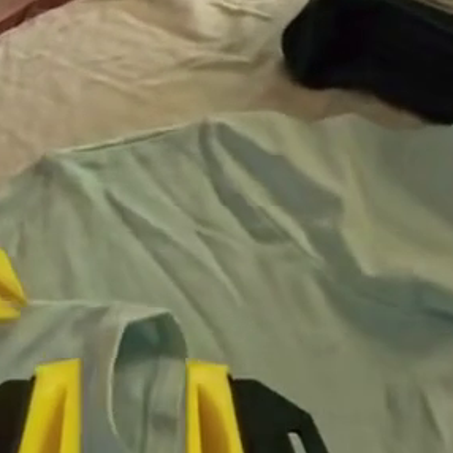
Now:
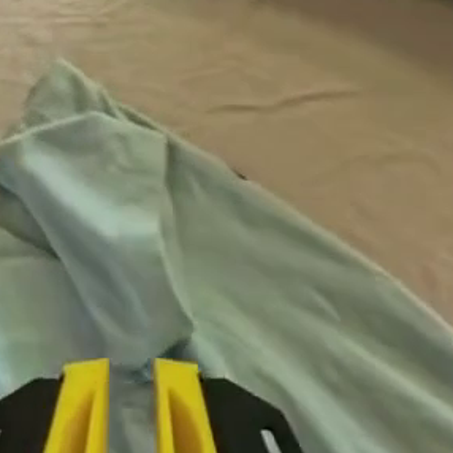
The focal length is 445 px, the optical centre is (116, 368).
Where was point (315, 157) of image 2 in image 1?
[325, 389]
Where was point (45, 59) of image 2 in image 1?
[63, 122]
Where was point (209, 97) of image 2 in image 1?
[228, 254]
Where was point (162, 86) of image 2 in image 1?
[178, 216]
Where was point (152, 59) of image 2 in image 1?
[180, 172]
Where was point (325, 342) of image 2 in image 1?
out of view
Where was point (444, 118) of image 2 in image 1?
out of view
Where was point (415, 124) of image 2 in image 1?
out of view
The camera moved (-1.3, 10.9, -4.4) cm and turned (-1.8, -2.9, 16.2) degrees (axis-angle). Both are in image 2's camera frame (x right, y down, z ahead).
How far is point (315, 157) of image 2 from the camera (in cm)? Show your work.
In image 1: (325, 389)
Lens distortion: too large to triangulate
Depth by eye ≈ 25.5 cm
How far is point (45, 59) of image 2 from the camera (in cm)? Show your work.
In image 1: (63, 122)
Lens distortion: too large to triangulate
Depth by eye ≈ 37.3 cm
